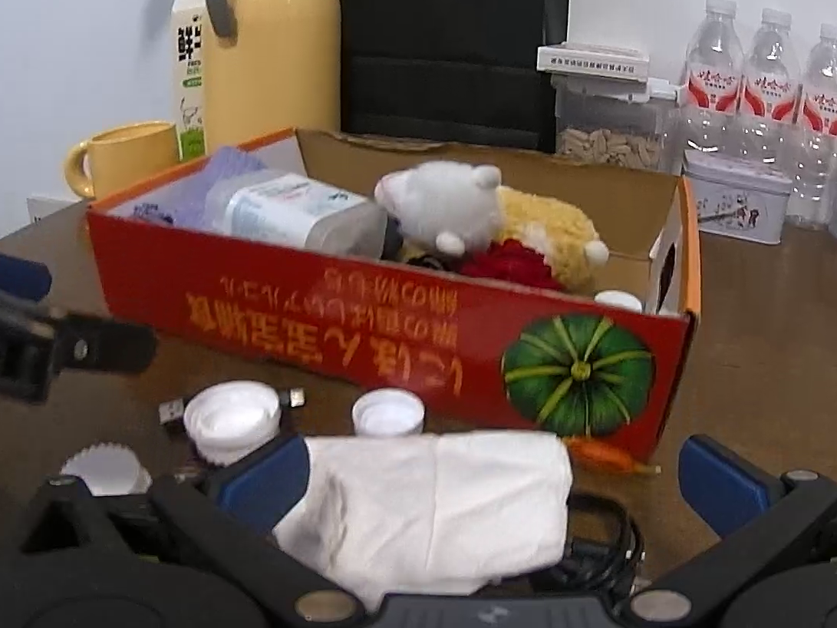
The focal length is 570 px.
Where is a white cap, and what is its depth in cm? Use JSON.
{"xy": [386, 413], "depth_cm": 23.0}
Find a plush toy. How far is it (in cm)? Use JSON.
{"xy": [454, 209], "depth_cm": 27.5}
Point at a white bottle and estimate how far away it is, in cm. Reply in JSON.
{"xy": [769, 70], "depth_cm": 50.8}
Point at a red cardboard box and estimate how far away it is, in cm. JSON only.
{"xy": [488, 354], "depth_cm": 22.2}
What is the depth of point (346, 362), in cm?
24.7
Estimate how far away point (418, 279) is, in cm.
21.5
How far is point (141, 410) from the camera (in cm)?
22.7
